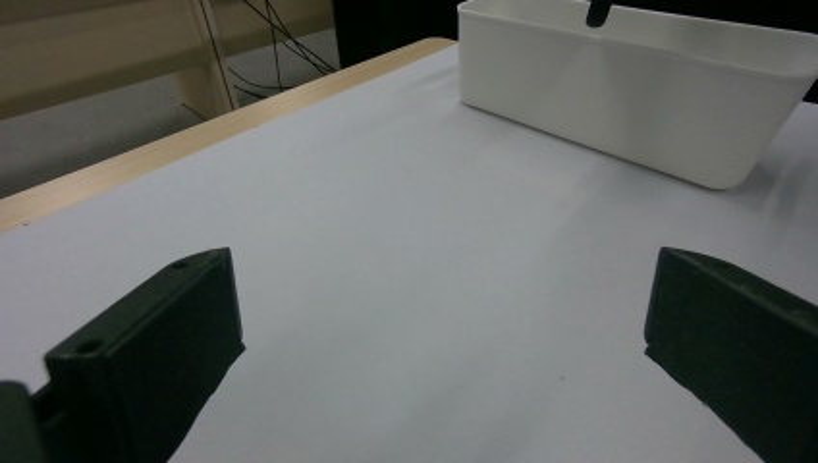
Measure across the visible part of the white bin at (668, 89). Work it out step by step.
Physical span ≈ 26.0 cm
Edge pixels: (459, 67), (787, 114)
Span in pixels = √((787 − 459)² + (114 − 67)²) = 331 px
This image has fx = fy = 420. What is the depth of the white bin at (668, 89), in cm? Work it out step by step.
Depth = focal length × physical span ÷ span in pixels = 420 × 26.0 ÷ 331 = 33.0 cm
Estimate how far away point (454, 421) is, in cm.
19.6
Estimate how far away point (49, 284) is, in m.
0.260
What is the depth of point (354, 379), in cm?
21.3
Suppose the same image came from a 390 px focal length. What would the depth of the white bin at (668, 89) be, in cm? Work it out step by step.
Depth = focal length × physical span ÷ span in pixels = 390 × 26.0 ÷ 331 = 30.6 cm
